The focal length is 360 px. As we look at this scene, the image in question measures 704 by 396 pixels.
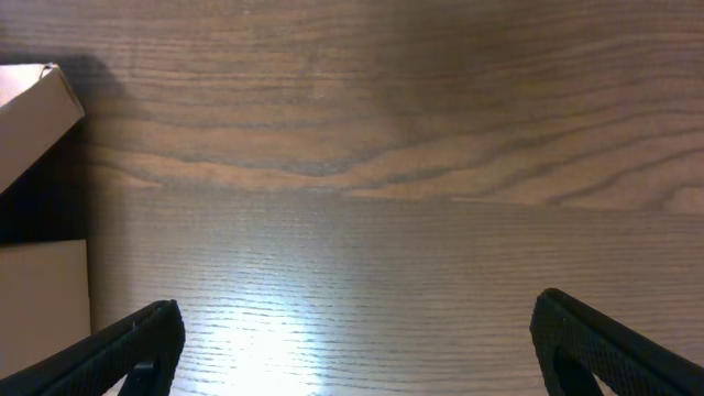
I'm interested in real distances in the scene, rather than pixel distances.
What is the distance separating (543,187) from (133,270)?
1.018 feet

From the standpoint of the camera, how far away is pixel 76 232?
0.276 metres

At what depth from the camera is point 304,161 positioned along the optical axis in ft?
0.861

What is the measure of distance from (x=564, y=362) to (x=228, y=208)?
23.4cm

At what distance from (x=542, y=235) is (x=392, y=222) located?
0.107 meters

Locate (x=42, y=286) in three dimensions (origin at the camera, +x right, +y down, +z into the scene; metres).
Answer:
(-0.205, 0.060, 0.237)

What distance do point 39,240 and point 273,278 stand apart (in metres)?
0.190

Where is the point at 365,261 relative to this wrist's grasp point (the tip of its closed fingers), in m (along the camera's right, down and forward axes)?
(0.013, 0.012, 0.165)

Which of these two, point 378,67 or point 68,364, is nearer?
point 68,364

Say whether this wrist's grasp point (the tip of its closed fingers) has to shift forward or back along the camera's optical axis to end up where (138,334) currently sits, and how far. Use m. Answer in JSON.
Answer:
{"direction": "back", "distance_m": 0.017}

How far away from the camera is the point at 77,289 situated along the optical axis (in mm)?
265

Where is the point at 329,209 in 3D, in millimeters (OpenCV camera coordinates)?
(-14, 10, 262)

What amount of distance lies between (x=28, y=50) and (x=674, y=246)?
500mm

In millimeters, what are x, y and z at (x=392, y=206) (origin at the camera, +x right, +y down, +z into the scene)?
(31, 7, 258)

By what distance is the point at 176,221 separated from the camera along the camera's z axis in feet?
0.885

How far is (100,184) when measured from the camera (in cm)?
27.4

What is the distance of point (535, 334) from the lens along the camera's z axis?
0.094 metres

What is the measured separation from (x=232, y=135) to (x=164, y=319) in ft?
0.648

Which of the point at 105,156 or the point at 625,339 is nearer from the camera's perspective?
the point at 625,339

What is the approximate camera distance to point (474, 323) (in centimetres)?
25.5

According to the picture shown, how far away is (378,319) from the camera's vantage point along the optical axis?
26.0cm

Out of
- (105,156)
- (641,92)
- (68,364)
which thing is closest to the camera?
(68,364)

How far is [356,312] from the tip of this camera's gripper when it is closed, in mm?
174

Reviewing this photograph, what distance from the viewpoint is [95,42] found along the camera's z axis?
27.2 centimetres

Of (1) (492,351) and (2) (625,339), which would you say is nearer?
(2) (625,339)

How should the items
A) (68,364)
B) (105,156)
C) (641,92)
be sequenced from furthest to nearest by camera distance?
(105,156), (641,92), (68,364)

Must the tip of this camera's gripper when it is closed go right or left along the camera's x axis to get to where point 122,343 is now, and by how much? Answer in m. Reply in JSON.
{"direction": "left", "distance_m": 0.046}
